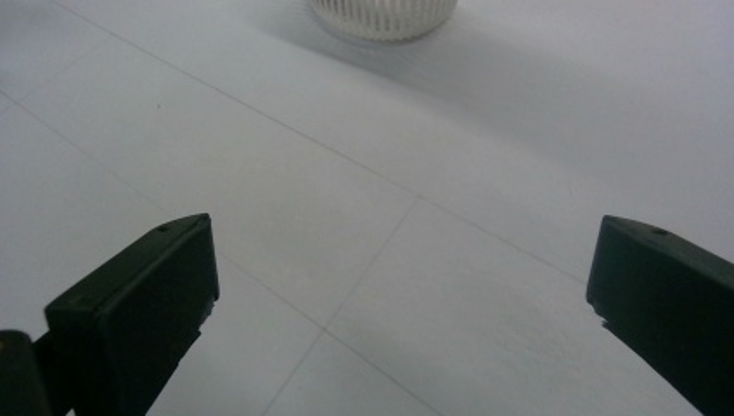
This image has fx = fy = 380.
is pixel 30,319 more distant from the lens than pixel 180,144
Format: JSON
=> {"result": false}
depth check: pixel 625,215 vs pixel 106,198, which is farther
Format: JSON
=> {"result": "pixel 106,198"}
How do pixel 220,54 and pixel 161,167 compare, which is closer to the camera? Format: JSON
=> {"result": "pixel 161,167"}
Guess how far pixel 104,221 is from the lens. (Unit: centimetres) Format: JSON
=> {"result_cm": 23}
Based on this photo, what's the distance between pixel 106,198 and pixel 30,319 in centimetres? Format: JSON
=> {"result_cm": 8}
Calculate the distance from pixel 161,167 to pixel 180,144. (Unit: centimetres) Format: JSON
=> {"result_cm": 2}
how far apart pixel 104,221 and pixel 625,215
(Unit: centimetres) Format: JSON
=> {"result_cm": 30}
